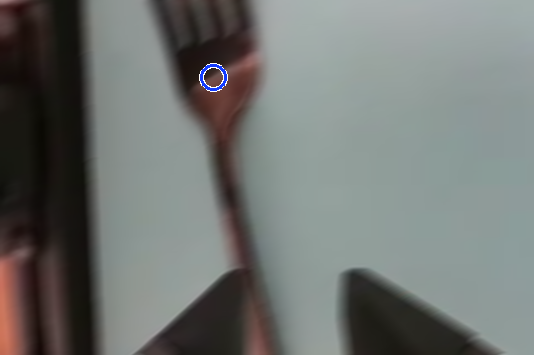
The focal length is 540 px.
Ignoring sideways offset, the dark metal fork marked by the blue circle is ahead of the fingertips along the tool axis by 0.05 m.
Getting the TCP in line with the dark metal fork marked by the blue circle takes 0.02 m left and 0.04 m up.
